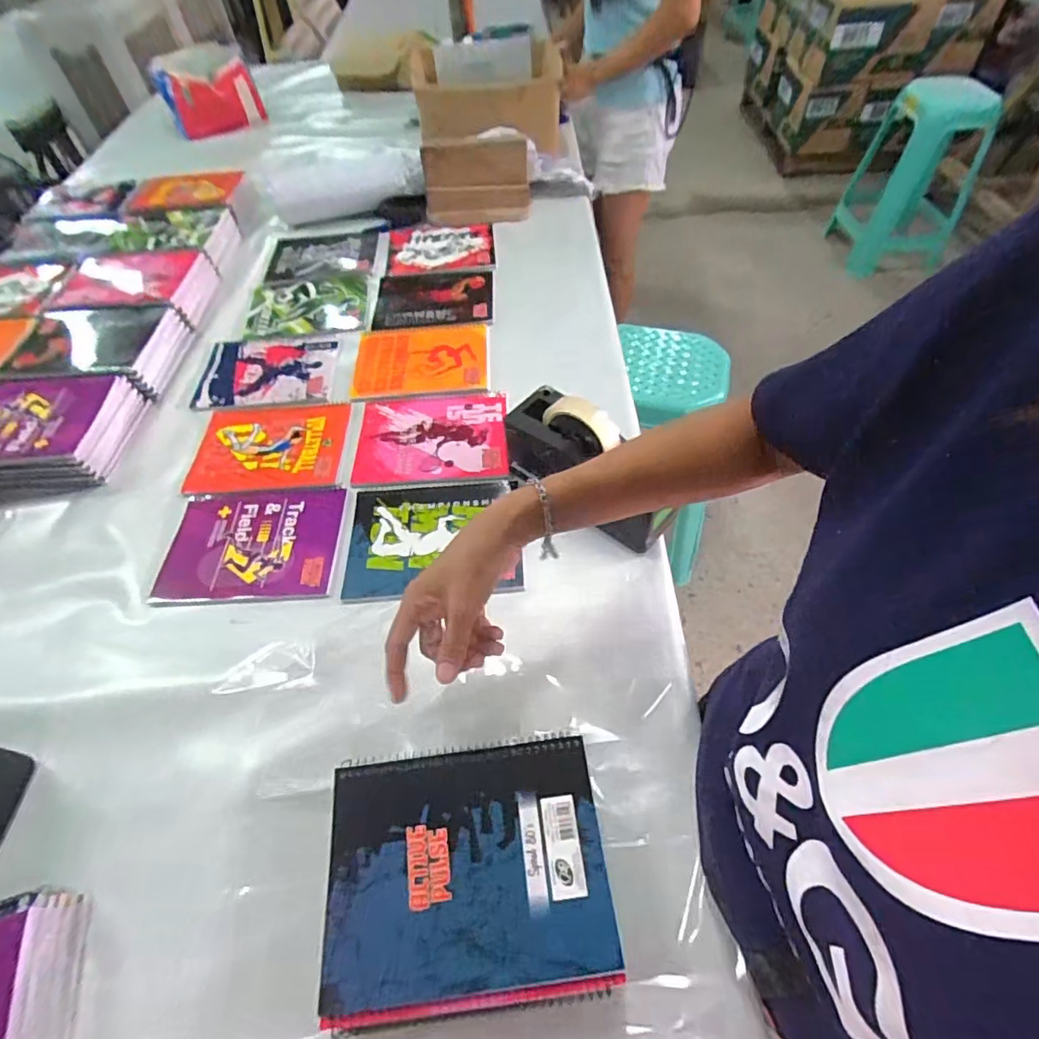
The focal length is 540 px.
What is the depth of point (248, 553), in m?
0.630
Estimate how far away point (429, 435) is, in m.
0.710
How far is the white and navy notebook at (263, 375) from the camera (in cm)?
81.4
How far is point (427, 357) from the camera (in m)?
0.808
